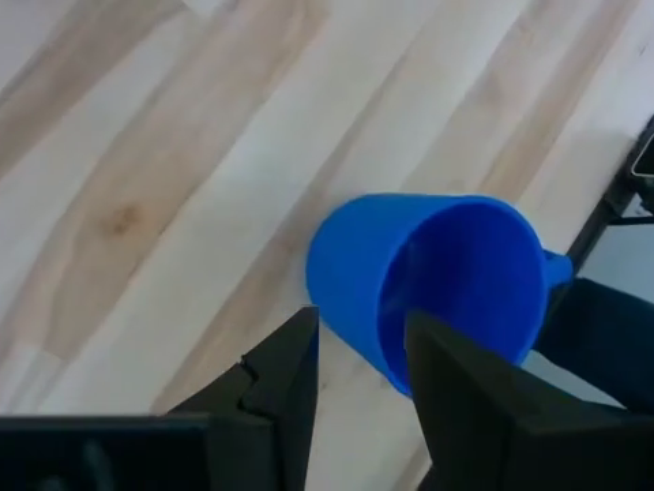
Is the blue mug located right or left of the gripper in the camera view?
right
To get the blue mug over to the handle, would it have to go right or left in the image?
right
